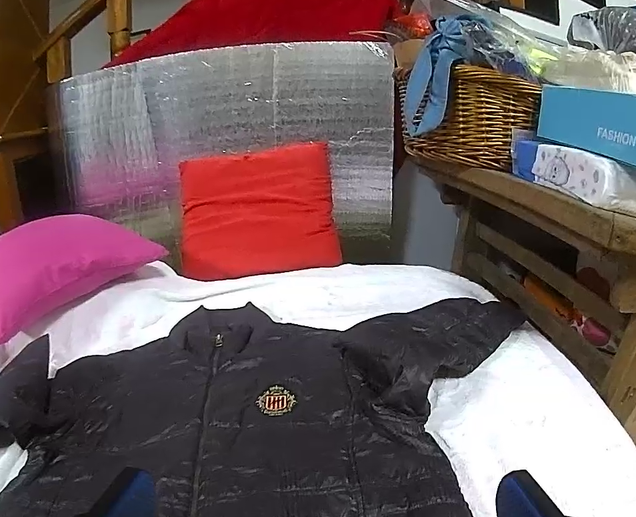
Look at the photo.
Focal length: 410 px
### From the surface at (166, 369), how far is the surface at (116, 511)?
0.527 m.

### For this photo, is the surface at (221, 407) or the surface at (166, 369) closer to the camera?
The surface at (221, 407).

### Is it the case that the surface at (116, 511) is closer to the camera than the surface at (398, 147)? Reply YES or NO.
YES.

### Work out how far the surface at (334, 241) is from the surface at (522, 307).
0.552 m.

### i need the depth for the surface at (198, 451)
0.399 m.

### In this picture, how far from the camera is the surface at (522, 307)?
1.040 m.

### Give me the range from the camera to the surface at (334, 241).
1.067 m.

